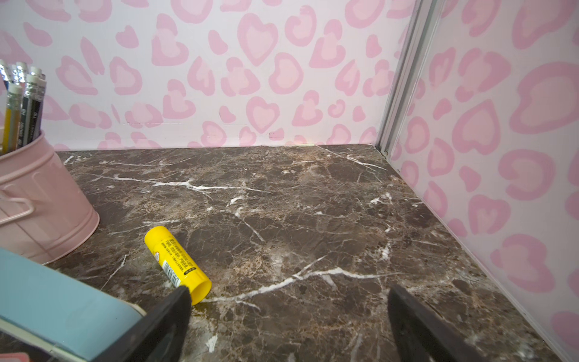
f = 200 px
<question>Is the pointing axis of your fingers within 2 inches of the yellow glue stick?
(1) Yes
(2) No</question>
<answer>(2) No</answer>
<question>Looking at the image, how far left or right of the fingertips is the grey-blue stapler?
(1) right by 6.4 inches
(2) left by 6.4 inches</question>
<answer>(2) left by 6.4 inches</answer>
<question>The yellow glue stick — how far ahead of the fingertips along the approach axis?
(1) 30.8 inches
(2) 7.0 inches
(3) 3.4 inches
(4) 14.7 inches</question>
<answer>(3) 3.4 inches</answer>
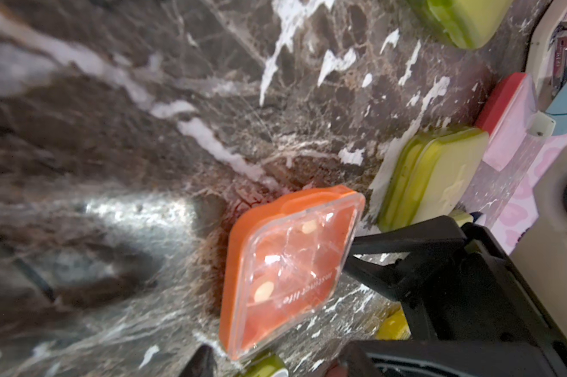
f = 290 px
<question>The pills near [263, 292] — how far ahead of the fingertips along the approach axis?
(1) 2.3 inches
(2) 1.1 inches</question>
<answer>(2) 1.1 inches</answer>
